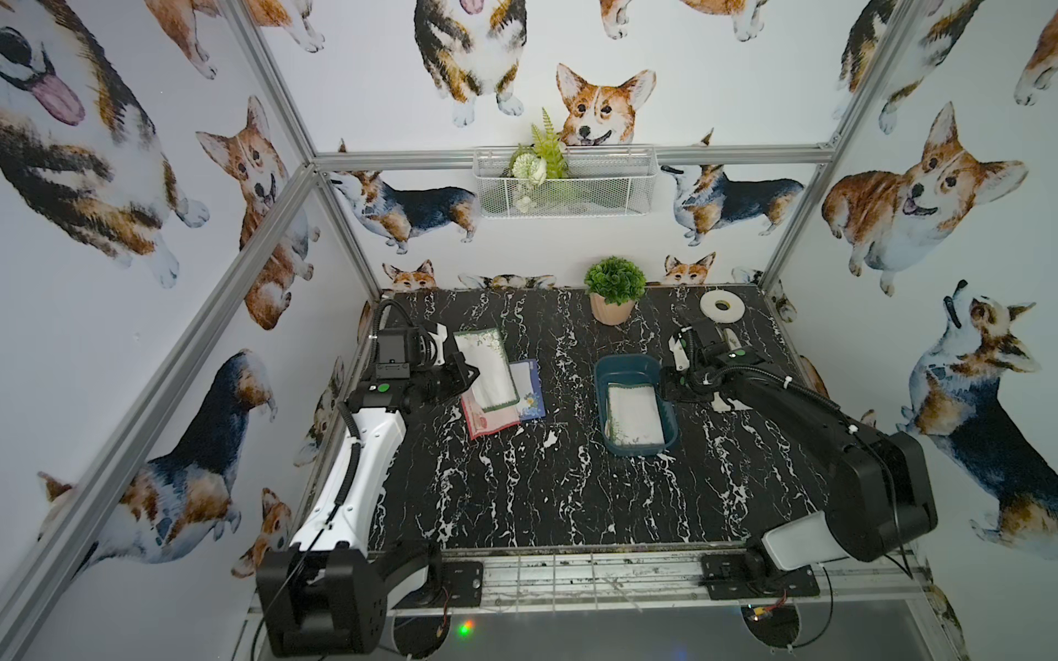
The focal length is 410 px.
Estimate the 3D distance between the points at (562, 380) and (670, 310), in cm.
39.5
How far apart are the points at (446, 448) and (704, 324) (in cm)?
61.4
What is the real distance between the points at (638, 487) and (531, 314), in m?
0.544
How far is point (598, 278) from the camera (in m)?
1.032
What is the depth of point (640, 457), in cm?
91.0
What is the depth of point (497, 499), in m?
0.854
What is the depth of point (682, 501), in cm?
84.8
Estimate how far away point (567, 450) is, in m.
0.921
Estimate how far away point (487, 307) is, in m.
1.200
